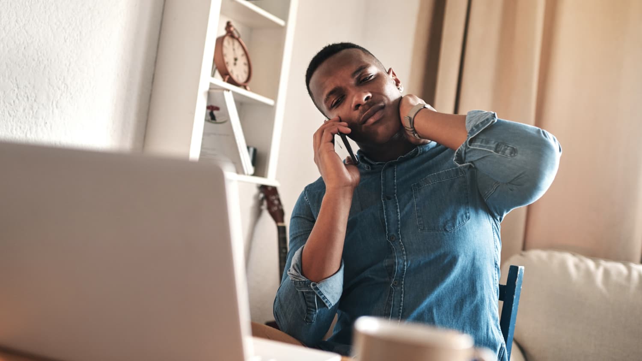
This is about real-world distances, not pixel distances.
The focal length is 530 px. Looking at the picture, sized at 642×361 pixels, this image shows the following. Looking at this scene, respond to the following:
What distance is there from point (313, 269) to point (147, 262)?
585mm

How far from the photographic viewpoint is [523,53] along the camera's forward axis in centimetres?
223

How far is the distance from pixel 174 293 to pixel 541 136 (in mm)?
826

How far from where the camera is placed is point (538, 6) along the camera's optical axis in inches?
86.9

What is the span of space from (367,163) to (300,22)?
1303mm

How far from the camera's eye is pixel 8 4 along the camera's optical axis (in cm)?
118

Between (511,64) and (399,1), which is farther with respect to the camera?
(399,1)

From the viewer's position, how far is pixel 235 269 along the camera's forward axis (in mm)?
434

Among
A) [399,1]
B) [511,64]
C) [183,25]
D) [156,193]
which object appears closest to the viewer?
[156,193]

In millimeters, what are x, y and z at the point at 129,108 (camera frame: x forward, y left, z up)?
(1567, 570, 213)

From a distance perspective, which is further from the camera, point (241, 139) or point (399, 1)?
point (399, 1)

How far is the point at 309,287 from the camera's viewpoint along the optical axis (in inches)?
40.2

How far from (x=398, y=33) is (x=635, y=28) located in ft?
3.47

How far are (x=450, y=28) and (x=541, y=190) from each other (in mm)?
1525

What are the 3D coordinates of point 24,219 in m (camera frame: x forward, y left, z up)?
(0.51, 0.29, -0.04)

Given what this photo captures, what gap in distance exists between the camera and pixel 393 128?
48.7 inches

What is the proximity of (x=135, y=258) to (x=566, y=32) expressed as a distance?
2.20 meters

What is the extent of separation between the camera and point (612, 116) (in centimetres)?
207

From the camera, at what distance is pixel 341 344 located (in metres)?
1.08

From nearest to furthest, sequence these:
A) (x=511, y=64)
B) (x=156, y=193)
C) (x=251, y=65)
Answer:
(x=156, y=193), (x=251, y=65), (x=511, y=64)

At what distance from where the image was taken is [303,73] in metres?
2.44

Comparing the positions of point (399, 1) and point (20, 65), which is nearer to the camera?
point (20, 65)

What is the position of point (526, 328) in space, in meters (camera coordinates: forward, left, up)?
(1.87, -0.73, -0.53)
